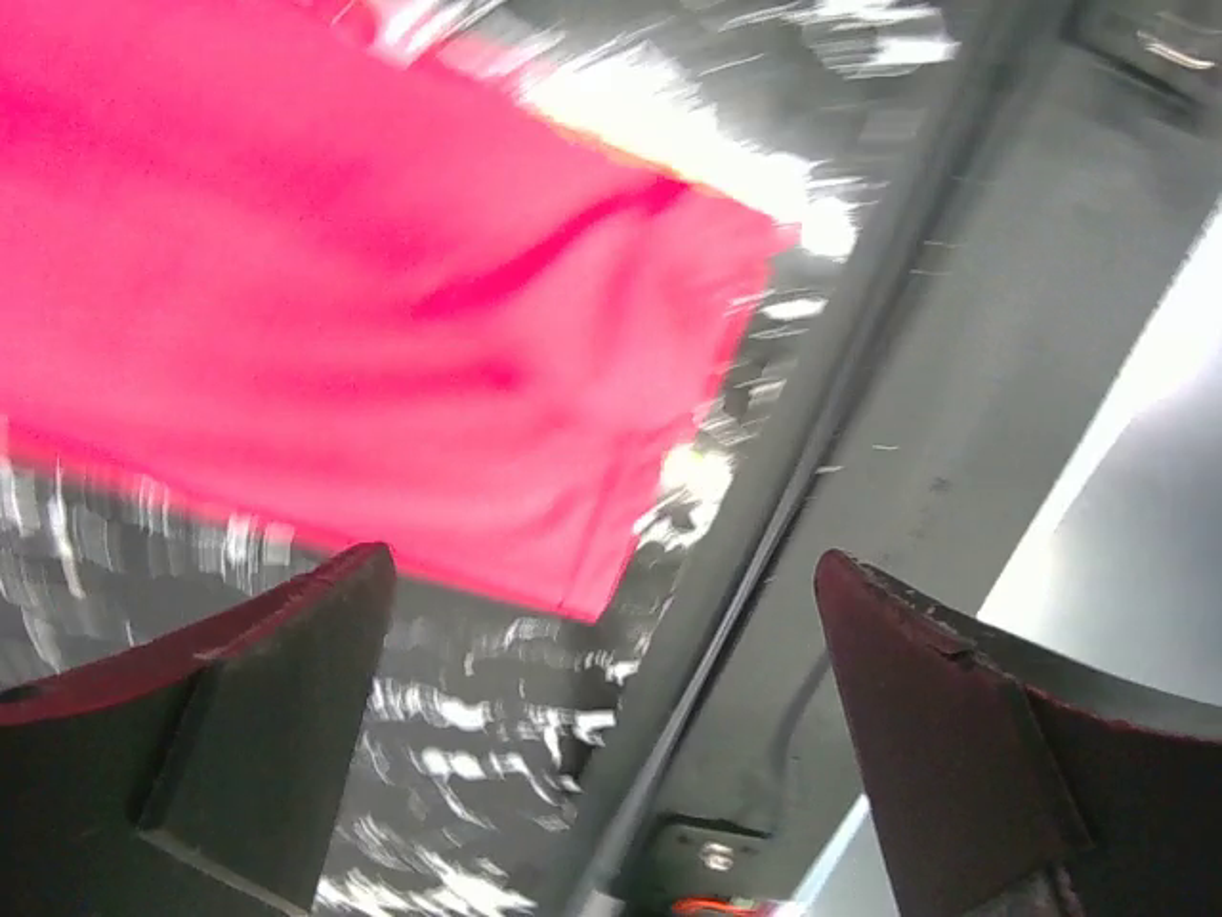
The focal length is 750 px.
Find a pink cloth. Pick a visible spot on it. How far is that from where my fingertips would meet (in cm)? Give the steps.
Where the fingertips would meet: at (604, 562), depth: about 14.9 cm
Pink cloth: at (325, 291), depth: about 28.5 cm
Forward = object depth - fingertip depth = 28.5 - 14.9 = 13.6 cm
Right of the fingertips: about -10.9 cm
Down from the fingertips: about -8.6 cm
Total distance = sqrt(forward^2 + right^2 + down^2) = sqrt(13.6^2 + (-10.9)^2 + (-8.6)^2) = 19.4 cm
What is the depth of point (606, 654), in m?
0.373
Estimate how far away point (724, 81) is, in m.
0.277
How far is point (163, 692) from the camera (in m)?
0.073
